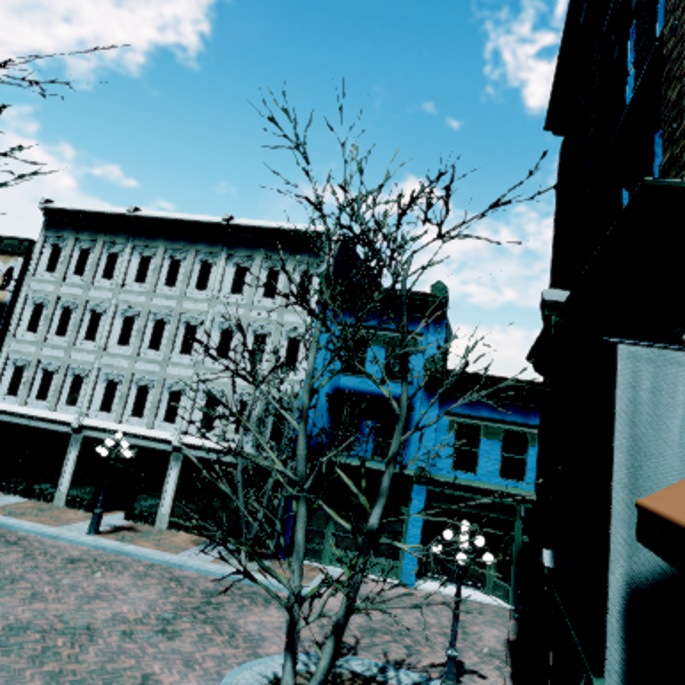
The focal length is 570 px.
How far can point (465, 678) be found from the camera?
1570 cm

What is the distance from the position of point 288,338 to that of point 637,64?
774 inches

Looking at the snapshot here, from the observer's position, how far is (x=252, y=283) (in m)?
26.2

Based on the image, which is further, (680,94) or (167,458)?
(167,458)

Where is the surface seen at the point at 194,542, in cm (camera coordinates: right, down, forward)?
(-574, 759, 2443)

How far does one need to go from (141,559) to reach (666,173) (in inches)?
838

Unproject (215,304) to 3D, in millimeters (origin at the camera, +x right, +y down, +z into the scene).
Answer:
(-5736, -1959, 26511)

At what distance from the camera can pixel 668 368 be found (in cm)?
409

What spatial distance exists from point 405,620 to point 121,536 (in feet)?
37.2

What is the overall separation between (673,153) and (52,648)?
51.9ft

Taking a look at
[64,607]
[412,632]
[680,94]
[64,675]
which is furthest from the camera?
[412,632]

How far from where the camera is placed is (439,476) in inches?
891

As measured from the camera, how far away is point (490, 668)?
16569 millimetres

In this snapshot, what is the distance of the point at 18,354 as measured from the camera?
28.6 m

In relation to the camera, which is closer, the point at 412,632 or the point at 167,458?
the point at 412,632

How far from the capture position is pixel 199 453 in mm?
25620

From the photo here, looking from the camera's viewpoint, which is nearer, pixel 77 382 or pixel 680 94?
pixel 680 94

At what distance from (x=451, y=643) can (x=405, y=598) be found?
23.4 feet

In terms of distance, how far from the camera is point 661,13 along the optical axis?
6957 millimetres

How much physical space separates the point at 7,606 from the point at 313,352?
11.8 meters

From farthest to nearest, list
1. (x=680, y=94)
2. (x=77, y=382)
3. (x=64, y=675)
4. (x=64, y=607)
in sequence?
(x=77, y=382) > (x=64, y=607) > (x=64, y=675) > (x=680, y=94)

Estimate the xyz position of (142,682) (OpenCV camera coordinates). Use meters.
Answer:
(-4.09, 6.90, 13.45)

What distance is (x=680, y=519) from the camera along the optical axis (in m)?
2.94
